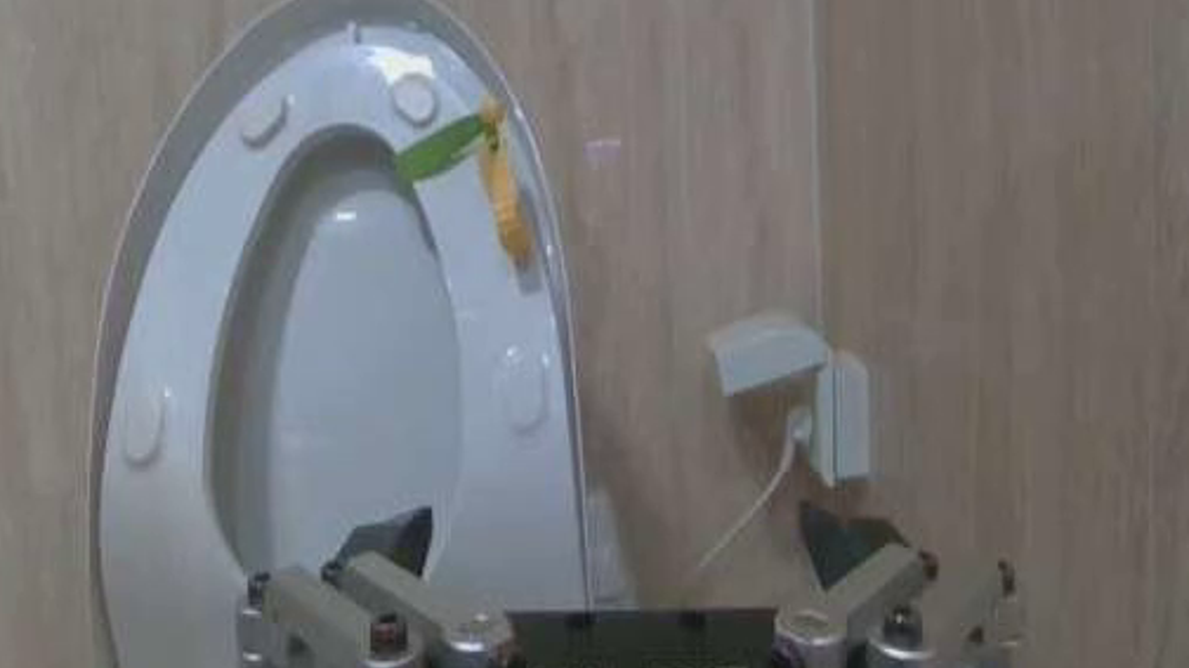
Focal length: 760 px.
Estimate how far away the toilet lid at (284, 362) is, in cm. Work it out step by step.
Actual size ≈ 37.1 cm
Edge pixels: (97, 377), (570, 340)
Size in pixels = √((570 − 97)² + (377 − 340)²) = 474 px
Distance = focal length × actual size / size in pixels = 760 × 37.1 / 474 = 59.5 cm
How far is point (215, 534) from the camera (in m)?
0.58
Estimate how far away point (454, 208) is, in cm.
61.4
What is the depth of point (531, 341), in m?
0.59
